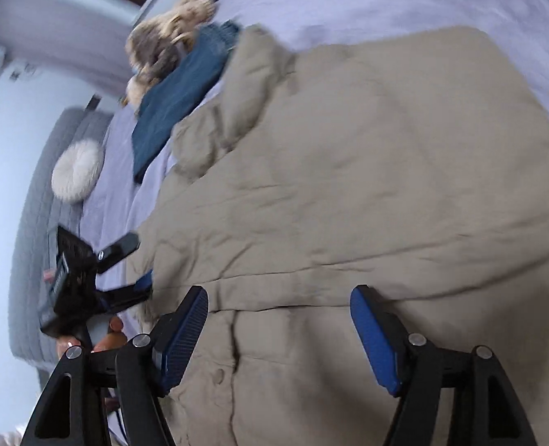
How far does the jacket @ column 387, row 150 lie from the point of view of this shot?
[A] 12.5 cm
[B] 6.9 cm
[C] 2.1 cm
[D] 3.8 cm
A
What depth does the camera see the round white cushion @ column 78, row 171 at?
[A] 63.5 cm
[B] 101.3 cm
B
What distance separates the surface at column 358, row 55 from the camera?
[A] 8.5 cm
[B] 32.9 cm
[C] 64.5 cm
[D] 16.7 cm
D
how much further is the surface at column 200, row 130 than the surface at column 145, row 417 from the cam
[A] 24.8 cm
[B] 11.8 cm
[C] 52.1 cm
A
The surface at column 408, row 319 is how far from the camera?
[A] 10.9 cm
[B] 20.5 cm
A
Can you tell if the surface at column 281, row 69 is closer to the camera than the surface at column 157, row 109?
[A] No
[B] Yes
B
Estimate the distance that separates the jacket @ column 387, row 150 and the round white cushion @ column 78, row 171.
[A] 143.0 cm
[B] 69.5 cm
A
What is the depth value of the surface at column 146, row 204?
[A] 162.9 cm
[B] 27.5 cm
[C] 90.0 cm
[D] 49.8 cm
D
